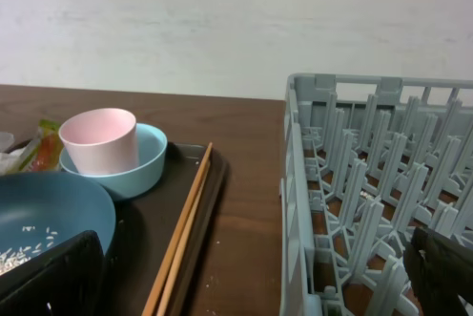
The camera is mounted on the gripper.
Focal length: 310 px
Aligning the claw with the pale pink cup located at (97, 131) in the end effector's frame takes 172 millimetres left and 61 millimetres down.
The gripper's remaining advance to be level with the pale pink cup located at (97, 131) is 248 millimetres.
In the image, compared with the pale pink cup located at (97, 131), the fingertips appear lower.
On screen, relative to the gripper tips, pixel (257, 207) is higher.
